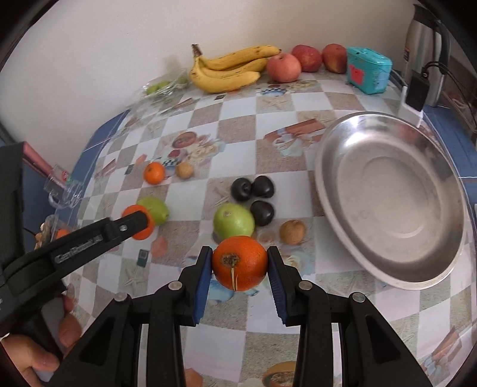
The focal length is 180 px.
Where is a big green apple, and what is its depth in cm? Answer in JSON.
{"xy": [234, 220], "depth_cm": 15.9}
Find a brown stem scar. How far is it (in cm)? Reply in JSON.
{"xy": [229, 259], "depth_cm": 10.1}
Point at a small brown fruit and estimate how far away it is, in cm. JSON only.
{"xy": [292, 232], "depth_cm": 16.3}
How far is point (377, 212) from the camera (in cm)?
16.2
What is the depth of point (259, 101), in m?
0.295
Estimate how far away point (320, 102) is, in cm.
25.8
